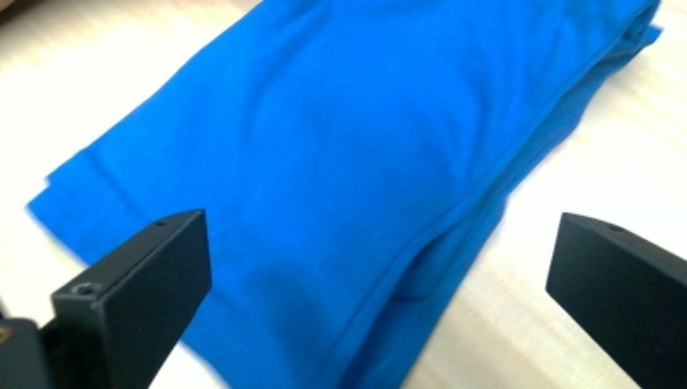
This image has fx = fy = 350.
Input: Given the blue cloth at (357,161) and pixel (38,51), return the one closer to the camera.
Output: The nearer one is the blue cloth at (357,161).
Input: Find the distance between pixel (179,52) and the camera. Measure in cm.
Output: Around 18.8 cm.
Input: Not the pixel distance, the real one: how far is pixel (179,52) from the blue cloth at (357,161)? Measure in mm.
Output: Estimated: 117 mm.
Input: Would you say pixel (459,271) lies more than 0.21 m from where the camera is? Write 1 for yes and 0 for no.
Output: 0
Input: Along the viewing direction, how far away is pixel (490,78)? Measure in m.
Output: 0.166 m, roughly.
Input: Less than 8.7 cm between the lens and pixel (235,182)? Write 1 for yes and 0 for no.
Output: 0
